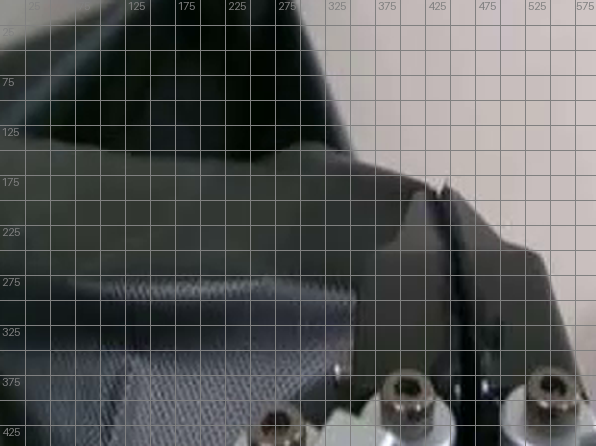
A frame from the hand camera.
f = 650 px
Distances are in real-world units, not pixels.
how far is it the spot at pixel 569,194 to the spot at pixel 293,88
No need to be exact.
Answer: 386 millimeters.
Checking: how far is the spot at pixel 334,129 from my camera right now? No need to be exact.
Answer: 430 millimeters.
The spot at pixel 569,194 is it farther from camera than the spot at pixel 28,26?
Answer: Yep.
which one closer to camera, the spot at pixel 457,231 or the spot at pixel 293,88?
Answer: The spot at pixel 457,231.
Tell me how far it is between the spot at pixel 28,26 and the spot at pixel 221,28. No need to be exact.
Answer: 104 millimeters.
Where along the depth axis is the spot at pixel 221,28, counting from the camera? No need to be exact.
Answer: 398 millimeters.
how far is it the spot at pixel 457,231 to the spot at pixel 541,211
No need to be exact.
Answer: 572 millimeters.
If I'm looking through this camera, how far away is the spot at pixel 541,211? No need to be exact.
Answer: 653 millimeters.
